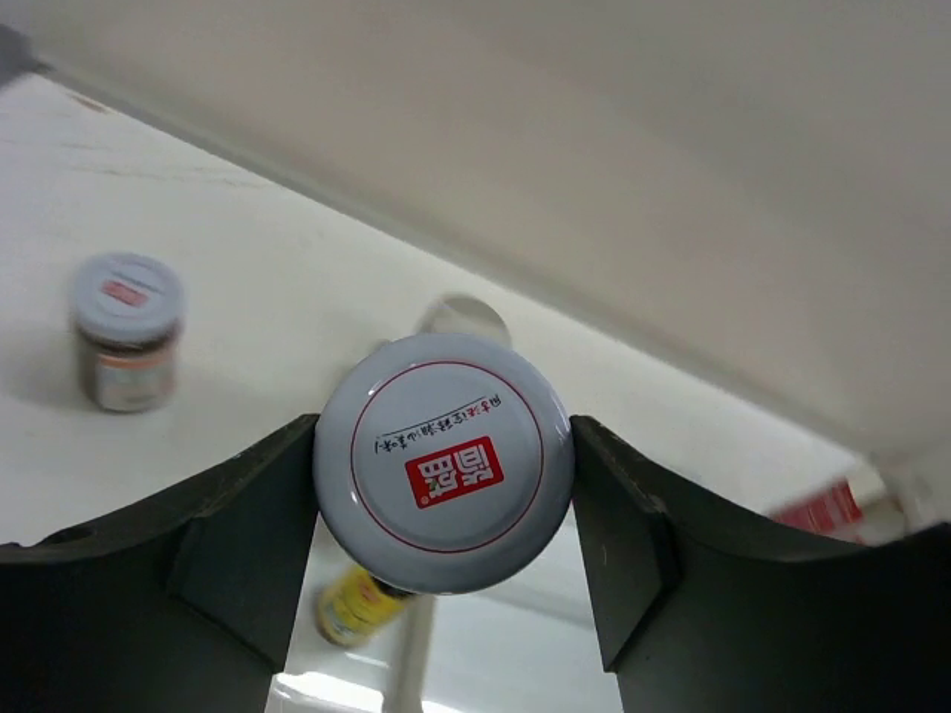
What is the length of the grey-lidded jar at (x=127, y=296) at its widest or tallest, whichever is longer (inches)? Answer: 4.1in or so.
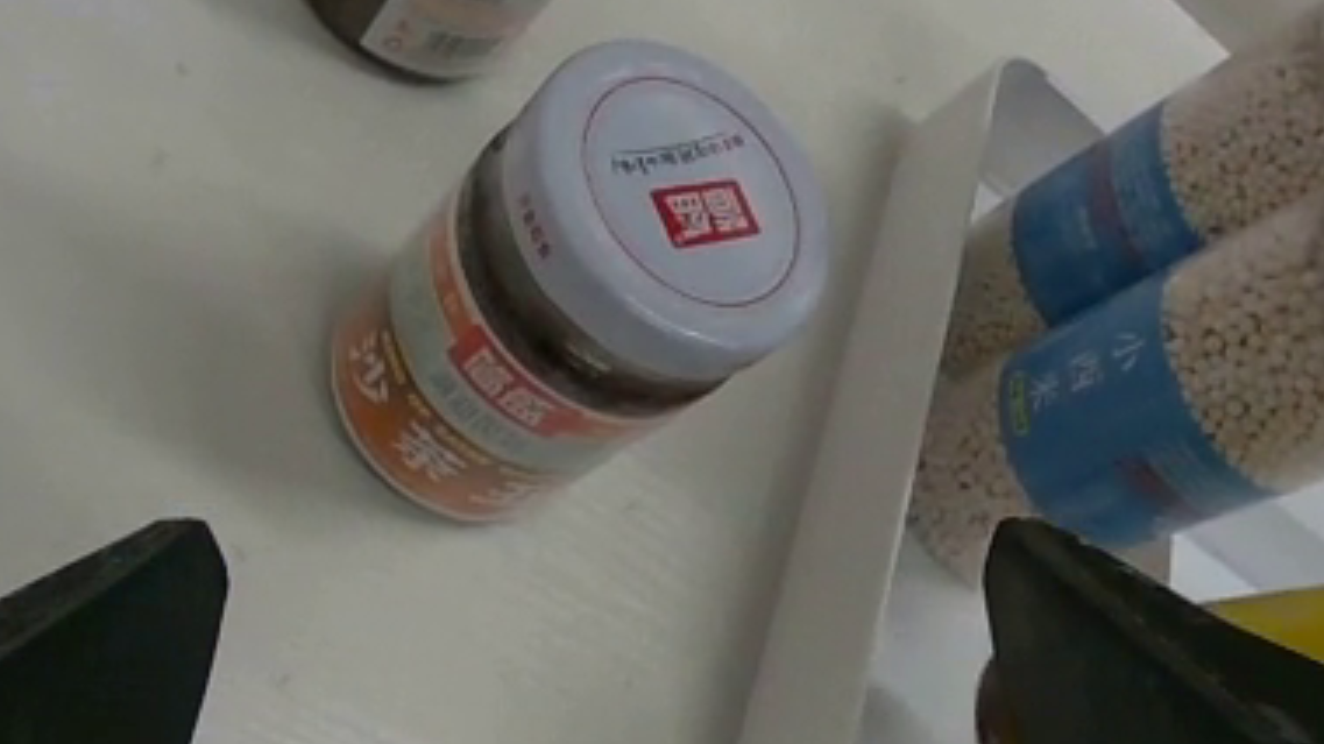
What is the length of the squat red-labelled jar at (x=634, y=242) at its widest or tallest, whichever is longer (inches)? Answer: 4.1in or so.
